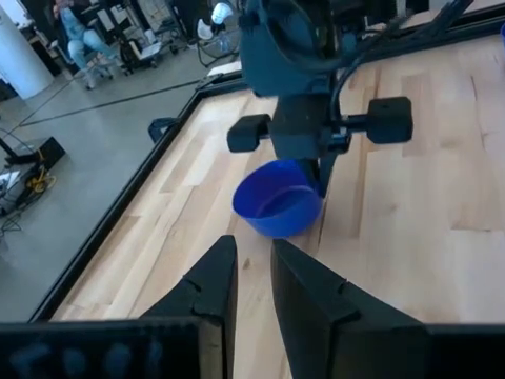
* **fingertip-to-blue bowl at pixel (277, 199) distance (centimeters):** 36.3
